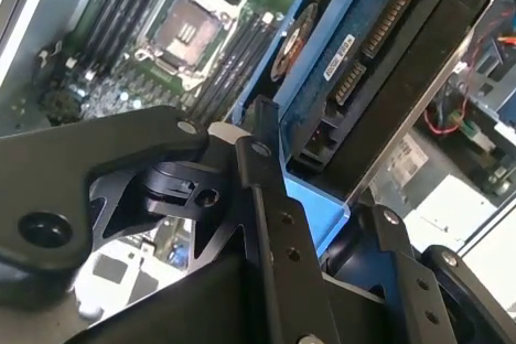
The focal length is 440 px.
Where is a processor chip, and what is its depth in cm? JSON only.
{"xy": [189, 29], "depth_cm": 44.8}
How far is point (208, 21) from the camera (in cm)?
44.6
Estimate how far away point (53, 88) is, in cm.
46.7
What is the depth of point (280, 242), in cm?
8.5
